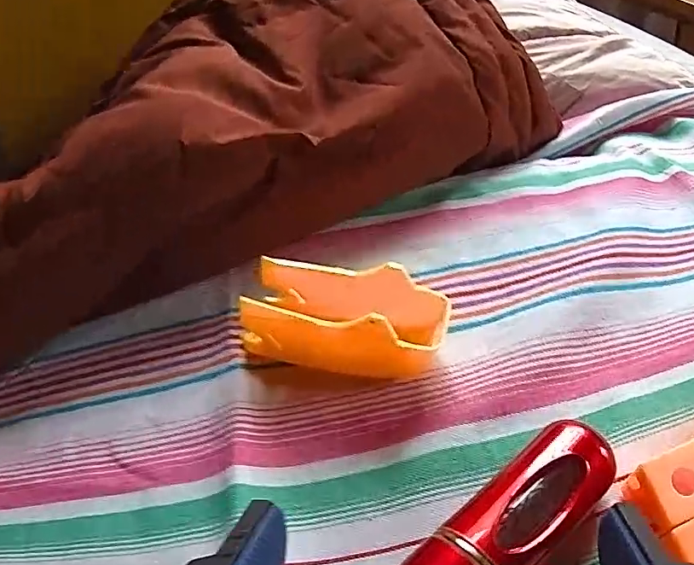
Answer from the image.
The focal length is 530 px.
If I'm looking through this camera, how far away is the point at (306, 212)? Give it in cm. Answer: 22.1 centimeters
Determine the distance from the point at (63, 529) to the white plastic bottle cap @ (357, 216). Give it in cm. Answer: I'd need a view that shows the white plastic bottle cap, and this one doesn't.
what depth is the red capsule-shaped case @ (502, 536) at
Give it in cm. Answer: 10.3 centimeters
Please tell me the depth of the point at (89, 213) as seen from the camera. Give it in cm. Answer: 19.1 centimeters
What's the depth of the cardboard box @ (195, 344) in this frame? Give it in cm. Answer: I don't see a cardboard box.
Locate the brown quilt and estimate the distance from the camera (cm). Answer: (206, 112), 21.0 centimeters
